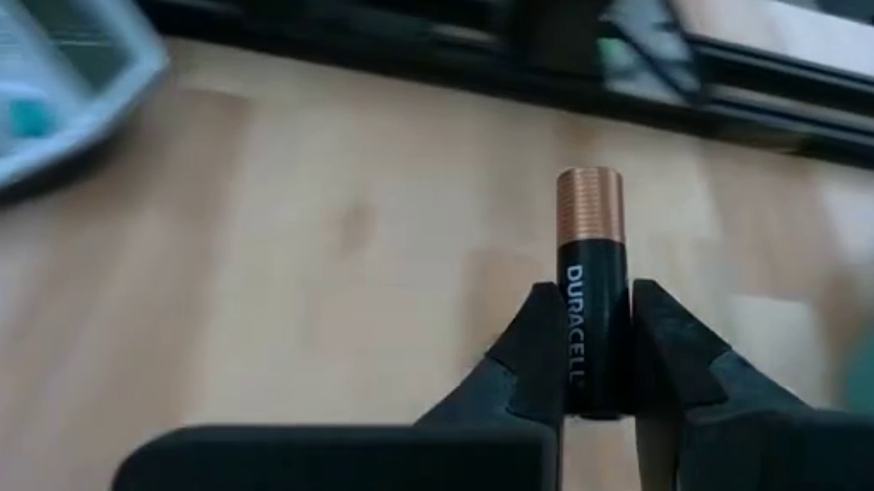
The copper-topped battery located at (589, 186) stays where it is. Does the black-and-copper battery located at (593, 282) need to move up or down in the image to get there? -> Up.
Would a finger opening of 3 cm be wide enough for the copper-topped battery located at (589, 186)? Return a boolean. -> True
Is the black-and-copper battery located at (593, 282) less than 2.4 cm wide from edge to edge? Return a boolean. -> True
